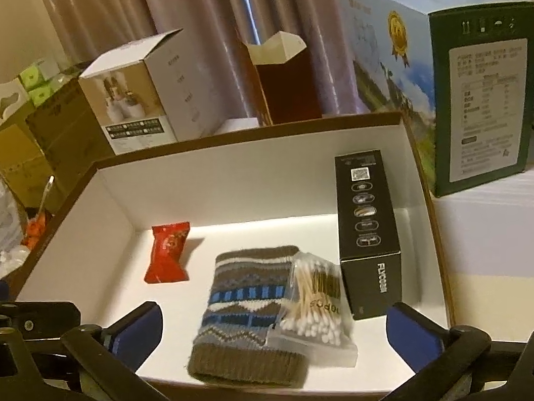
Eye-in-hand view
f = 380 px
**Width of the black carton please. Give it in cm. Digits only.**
4.3

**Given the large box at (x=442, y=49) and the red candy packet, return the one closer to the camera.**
large box

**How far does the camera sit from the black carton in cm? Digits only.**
27.6

